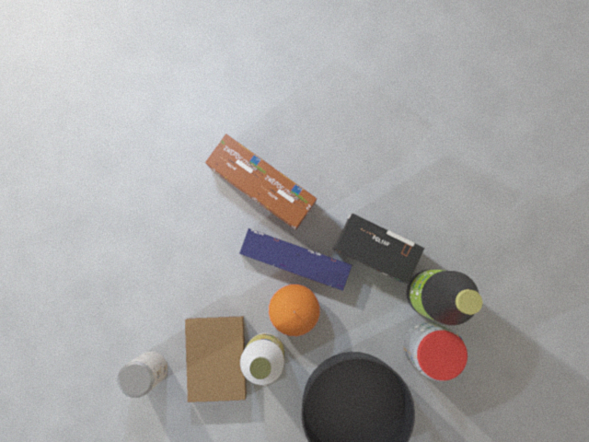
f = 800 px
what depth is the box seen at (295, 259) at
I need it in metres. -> About 1.26 metres.
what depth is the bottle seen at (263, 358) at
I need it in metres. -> About 1.09 metres.
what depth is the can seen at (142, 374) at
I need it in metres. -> About 1.16 metres.
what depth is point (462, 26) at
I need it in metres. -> About 1.32 metres.
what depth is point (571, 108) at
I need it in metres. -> About 1.31 metres.
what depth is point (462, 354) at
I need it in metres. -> About 1.15 metres.
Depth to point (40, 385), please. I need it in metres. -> About 1.29 metres.
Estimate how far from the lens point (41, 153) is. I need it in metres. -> About 1.31 metres.
